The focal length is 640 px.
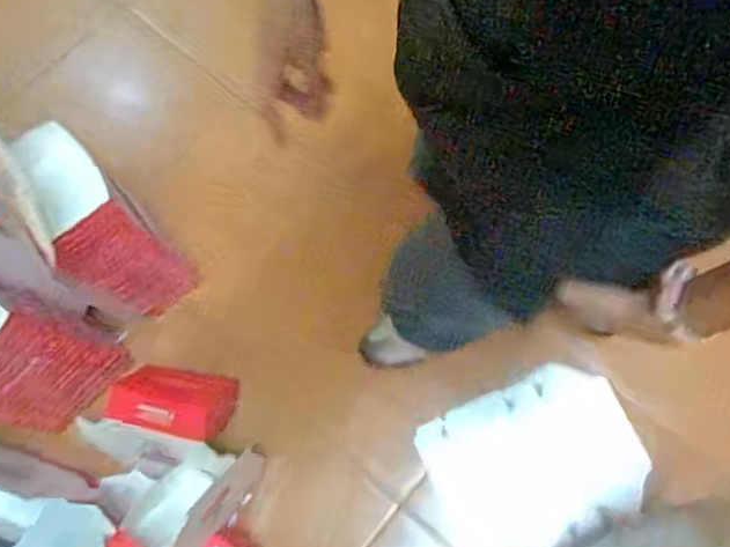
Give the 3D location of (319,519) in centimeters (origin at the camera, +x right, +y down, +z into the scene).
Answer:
(-7.5, 42.9, 115.2)

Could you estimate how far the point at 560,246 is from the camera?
0.507m

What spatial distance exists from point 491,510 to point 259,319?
529mm

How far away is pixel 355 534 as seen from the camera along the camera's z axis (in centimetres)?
114.3

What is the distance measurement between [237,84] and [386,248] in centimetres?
41.2

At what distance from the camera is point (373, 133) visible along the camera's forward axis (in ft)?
4.069

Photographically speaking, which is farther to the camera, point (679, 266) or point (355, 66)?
point (355, 66)

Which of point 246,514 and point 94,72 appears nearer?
point 94,72

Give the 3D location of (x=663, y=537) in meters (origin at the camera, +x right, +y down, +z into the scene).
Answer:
(0.481, 0.424, 1.018)

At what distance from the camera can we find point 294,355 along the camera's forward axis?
3.930ft

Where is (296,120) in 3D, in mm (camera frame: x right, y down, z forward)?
(-127, -293, 1234)

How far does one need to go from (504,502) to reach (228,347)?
55.5 centimetres

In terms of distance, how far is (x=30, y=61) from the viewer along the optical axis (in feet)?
3.038

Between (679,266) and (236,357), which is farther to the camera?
(236,357)

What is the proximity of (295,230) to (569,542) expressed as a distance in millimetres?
728

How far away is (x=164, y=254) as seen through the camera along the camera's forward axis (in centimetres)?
111.6

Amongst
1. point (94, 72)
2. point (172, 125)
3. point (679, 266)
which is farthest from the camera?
point (172, 125)

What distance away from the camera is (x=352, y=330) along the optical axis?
1.221 m

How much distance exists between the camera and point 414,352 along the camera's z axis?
1215 millimetres

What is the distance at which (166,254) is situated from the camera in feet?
3.666

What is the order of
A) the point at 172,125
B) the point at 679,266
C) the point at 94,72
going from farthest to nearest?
the point at 172,125 → the point at 94,72 → the point at 679,266

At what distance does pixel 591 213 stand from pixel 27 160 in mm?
780

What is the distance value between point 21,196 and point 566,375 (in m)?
0.920
